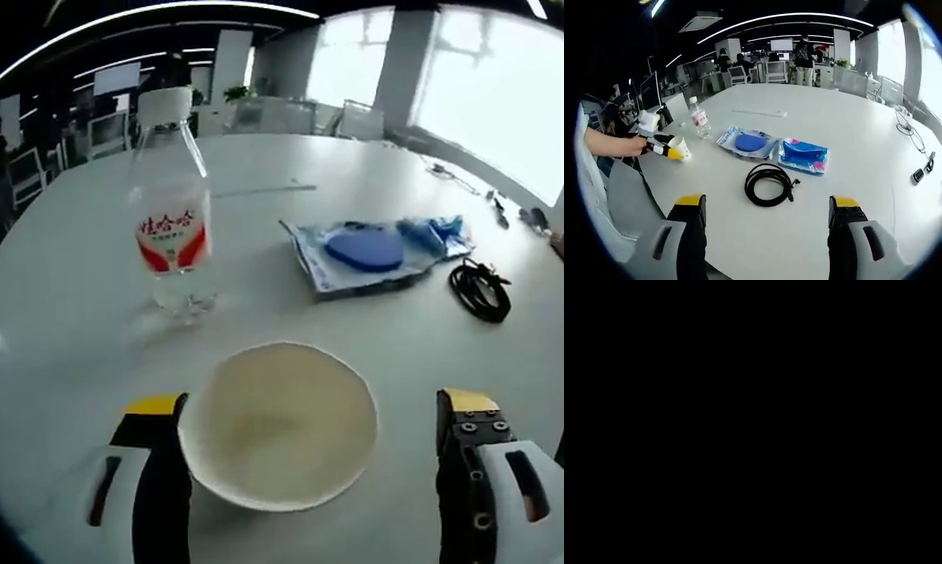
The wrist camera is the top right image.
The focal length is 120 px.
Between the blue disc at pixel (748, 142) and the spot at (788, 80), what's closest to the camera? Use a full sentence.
Comparing the blue disc at pixel (748, 142) and the spot at (788, 80), the smaller distance from the camera belongs to the blue disc at pixel (748, 142).

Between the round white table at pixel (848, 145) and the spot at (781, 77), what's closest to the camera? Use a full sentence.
Comparing the round white table at pixel (848, 145) and the spot at (781, 77), the smaller distance from the camera belongs to the round white table at pixel (848, 145).

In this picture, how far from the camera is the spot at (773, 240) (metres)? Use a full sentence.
The spot at (773, 240) lies at roughly 0.182 metres from the camera.

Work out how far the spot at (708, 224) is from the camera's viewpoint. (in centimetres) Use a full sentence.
Seen from the camera, the spot at (708, 224) lies at a depth of 21.1 centimetres.

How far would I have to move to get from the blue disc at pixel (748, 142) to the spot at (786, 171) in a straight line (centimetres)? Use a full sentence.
The distance of the blue disc at pixel (748, 142) from the spot at (786, 171) is about 16.0 centimetres.

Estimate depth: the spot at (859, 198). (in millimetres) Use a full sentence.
The distance between the lens and the spot at (859, 198) is 212 millimetres.

